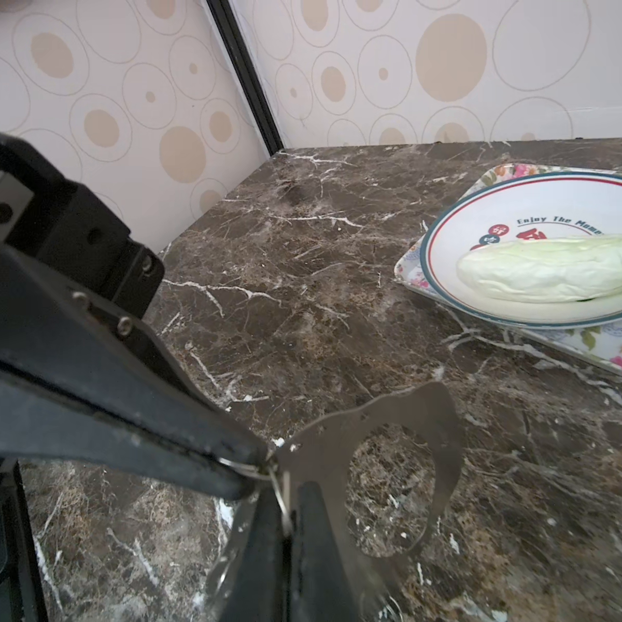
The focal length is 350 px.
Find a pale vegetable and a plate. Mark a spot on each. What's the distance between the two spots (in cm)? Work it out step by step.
Pale vegetable: at (566, 268), depth: about 25.4 cm
Plate: at (555, 203), depth: about 34.8 cm
Gap across the image: about 9.5 cm
Depth gap = 34.8 - 25.4 = 9.4 cm
Straight-line distance = sqrt(gap across the image^2 + depth gap^2) = sqrt(9.5^2 + 9.4^2) = 13.4 cm
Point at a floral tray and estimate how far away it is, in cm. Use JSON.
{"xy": [621, 346], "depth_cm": 24.9}
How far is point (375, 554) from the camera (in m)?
0.227
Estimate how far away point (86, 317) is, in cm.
8.4
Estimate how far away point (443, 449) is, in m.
0.249
